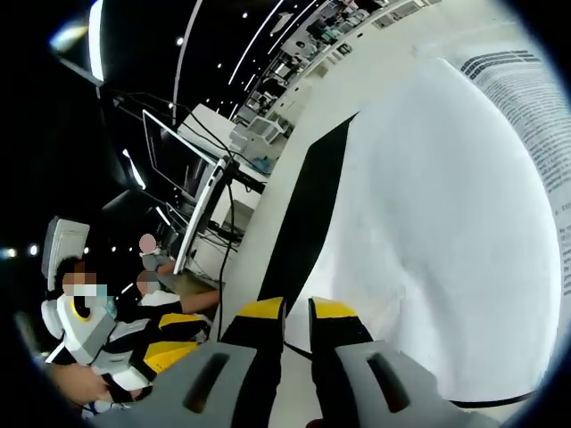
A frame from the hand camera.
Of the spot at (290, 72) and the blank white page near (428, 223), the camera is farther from the spot at (290, 72).
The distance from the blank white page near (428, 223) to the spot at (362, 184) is 0.086 m.
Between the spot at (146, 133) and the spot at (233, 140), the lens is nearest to the spot at (146, 133).
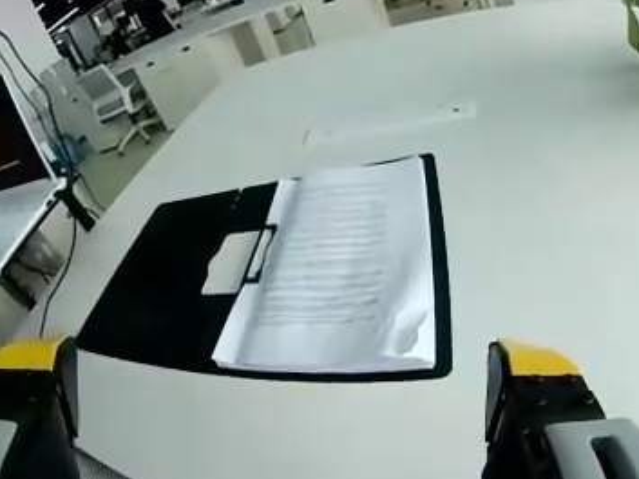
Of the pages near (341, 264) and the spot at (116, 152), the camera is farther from the spot at (116, 152).
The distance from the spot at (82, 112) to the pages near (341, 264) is 3.748 m.
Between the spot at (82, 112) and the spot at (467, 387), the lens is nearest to the spot at (467, 387).
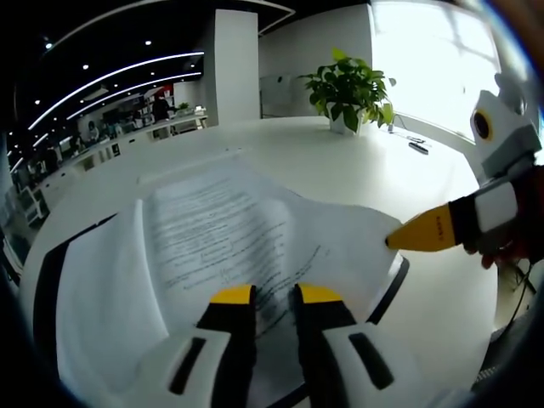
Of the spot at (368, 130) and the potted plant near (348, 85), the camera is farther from the spot at (368, 130).
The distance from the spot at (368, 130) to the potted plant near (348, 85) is 0.388 m.
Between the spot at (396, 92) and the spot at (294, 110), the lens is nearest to the spot at (396, 92).
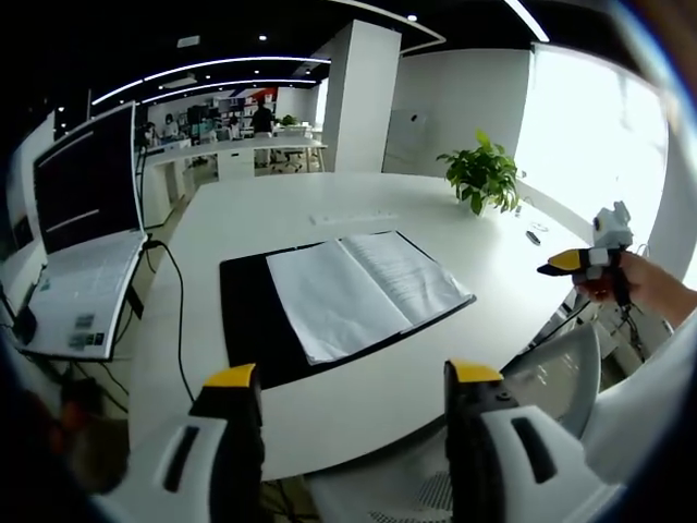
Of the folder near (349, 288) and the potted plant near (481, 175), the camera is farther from the potted plant.
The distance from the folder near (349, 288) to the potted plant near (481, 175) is 0.770 m.
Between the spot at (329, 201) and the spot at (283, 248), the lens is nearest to the spot at (283, 248).
